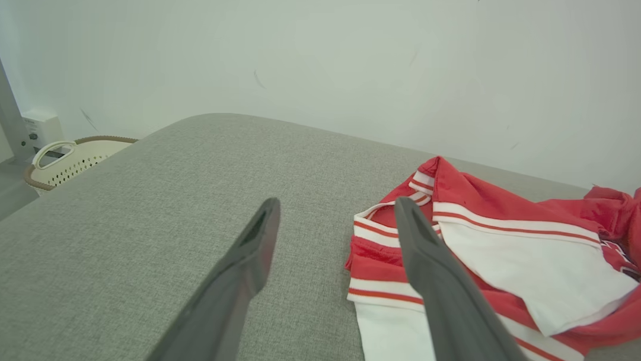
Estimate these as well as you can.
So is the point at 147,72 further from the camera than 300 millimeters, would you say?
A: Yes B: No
A: Yes

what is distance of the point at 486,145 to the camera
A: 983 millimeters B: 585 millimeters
B: 585 millimeters

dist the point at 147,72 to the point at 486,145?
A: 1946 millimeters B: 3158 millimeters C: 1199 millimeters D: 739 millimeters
D: 739 millimeters

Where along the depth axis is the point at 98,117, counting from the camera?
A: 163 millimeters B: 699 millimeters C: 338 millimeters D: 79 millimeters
B: 699 millimeters

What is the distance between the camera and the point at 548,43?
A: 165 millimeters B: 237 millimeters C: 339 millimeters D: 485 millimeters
D: 485 millimeters

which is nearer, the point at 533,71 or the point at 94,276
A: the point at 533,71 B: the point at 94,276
B: the point at 94,276

